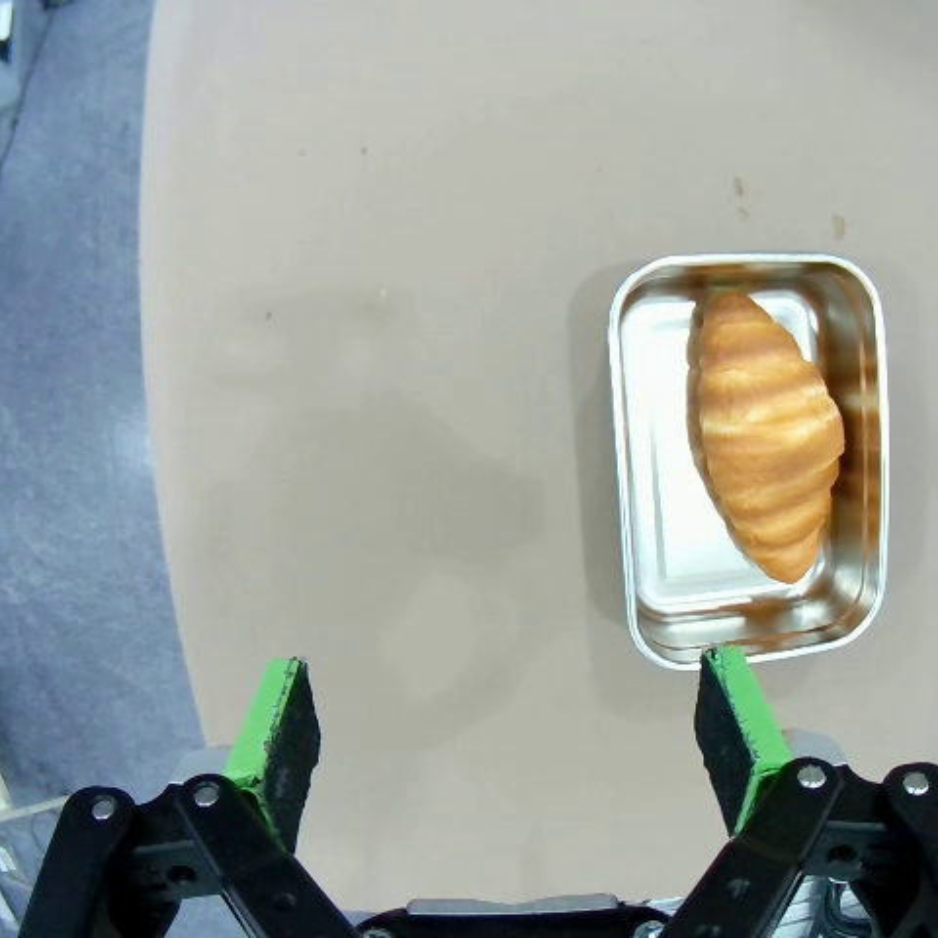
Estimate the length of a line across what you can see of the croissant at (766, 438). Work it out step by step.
Real span ≈ 13.1 cm
Opposite edges: (701, 307), (819, 543)
Span in the image = √((819 - 701)² + (543 - 307)²) = 264 px
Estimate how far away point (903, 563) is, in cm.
36.9
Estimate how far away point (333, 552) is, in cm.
36.3
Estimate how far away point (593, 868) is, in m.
0.407
